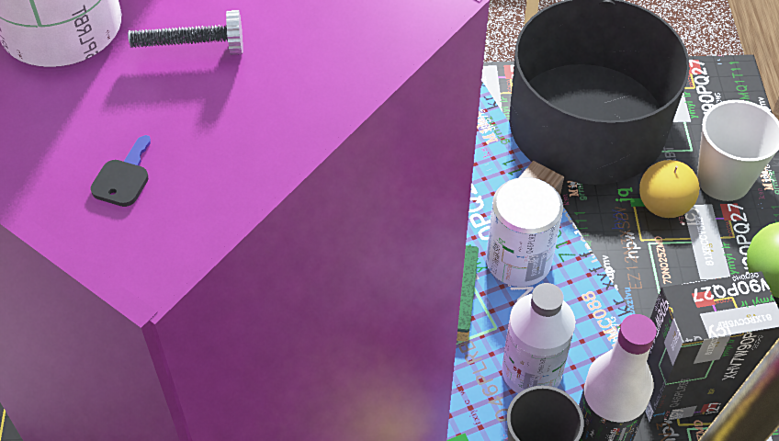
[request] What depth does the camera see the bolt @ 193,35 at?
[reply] 62.7 centimetres.
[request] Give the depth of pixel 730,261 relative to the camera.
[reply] 128.9 centimetres.
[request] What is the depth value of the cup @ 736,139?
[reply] 134.5 centimetres.
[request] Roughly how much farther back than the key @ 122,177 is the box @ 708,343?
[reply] 46.3 centimetres.
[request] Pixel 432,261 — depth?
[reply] 82.3 centimetres.
